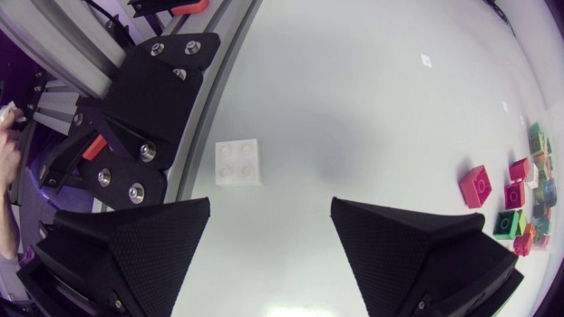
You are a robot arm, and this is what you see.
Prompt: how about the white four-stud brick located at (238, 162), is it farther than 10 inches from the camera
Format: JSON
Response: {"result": false}

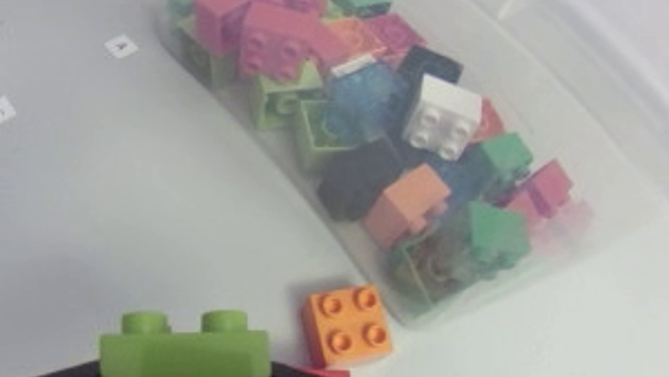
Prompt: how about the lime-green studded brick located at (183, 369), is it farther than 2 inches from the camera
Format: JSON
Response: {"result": true}

